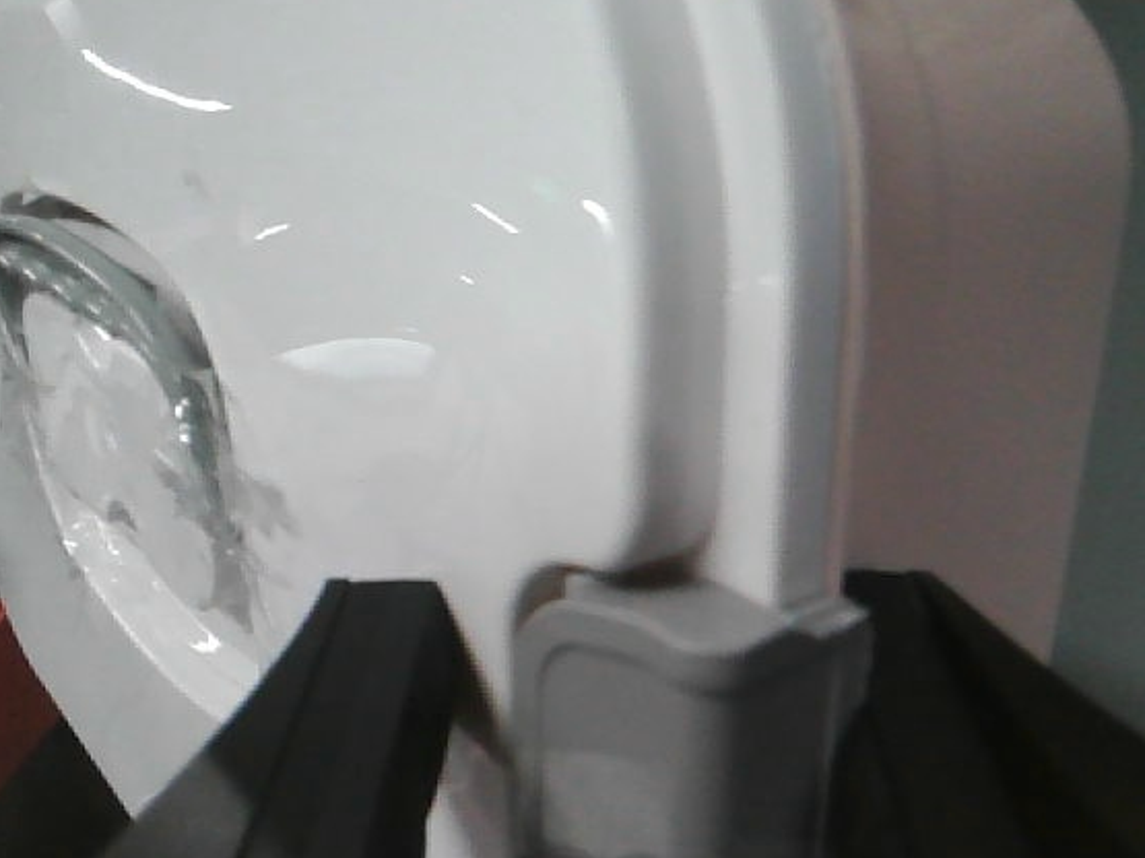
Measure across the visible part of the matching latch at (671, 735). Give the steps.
Physical size ≈ 3.0 cm
Opposite edges: (514, 735), (840, 735)
Apparent size = 840 - 514 = 326 px
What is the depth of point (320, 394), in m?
0.12
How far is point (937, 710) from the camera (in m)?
0.09
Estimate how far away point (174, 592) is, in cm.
17.9
